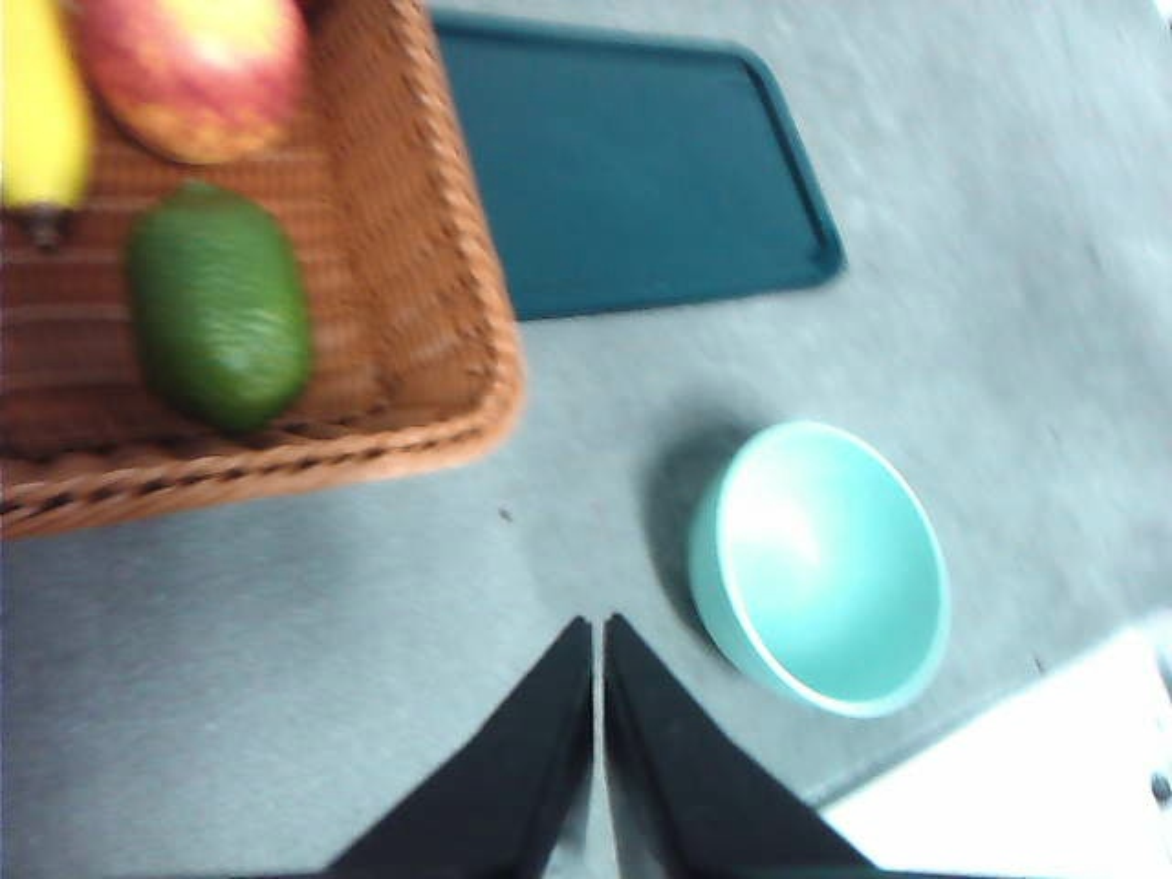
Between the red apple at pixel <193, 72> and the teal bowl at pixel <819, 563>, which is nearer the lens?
The red apple.

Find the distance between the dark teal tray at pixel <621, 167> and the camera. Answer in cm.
44 centimeters.

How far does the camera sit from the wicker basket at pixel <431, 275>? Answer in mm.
312 millimeters.

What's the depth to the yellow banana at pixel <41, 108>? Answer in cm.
26 centimeters.

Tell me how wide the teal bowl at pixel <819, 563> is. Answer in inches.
5 inches.

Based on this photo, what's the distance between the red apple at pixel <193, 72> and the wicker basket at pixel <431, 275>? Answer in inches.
4 inches.

